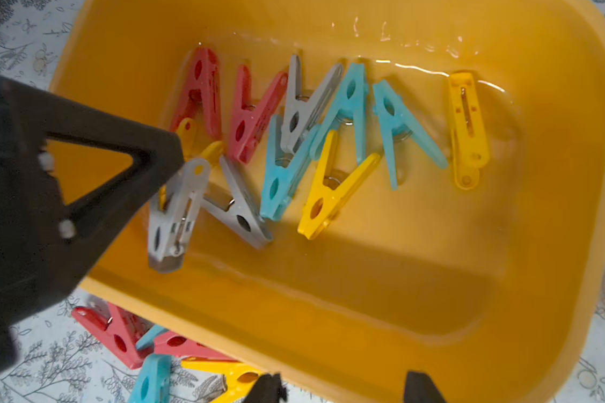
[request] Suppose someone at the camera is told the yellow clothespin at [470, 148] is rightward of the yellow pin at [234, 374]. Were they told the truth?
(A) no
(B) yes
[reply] (B) yes
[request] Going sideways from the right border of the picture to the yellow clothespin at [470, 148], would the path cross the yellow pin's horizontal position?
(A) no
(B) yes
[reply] (A) no
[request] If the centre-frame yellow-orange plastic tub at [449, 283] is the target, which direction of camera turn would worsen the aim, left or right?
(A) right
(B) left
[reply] (B) left
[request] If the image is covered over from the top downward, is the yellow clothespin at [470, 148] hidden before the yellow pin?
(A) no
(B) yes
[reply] (B) yes
